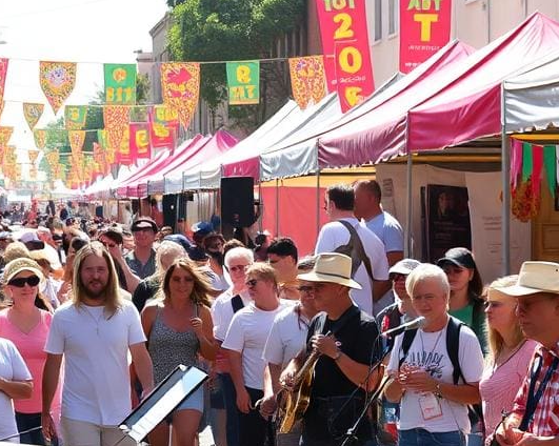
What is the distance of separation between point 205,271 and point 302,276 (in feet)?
15.7

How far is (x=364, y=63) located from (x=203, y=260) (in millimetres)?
6803

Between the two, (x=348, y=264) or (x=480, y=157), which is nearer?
(x=348, y=264)

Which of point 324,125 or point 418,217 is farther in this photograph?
point 324,125

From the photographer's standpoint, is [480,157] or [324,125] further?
[324,125]

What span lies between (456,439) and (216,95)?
6123 cm

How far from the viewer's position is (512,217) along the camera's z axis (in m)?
15.3

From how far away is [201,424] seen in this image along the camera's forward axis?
10.4m

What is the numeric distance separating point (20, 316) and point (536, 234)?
7359 millimetres

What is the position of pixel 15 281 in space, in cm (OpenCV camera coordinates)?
(-177, 39, 936)

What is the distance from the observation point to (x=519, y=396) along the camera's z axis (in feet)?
18.5

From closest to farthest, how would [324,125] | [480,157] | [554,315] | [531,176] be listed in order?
[554,315] → [531,176] → [480,157] → [324,125]

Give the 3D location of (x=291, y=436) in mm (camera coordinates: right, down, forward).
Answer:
(80, 1487, 9657)

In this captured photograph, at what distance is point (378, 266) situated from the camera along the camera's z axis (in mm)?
12838

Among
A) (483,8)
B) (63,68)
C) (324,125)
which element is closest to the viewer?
(324,125)

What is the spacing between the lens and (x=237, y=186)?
77.6ft

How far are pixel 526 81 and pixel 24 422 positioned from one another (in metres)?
4.16

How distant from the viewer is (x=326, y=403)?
7933 mm

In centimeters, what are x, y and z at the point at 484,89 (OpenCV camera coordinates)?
(152, -99, 1030)

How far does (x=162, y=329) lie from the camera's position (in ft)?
34.7

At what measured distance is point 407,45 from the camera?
19536 millimetres

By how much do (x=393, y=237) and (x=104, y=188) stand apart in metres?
47.3

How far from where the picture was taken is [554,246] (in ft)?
49.8
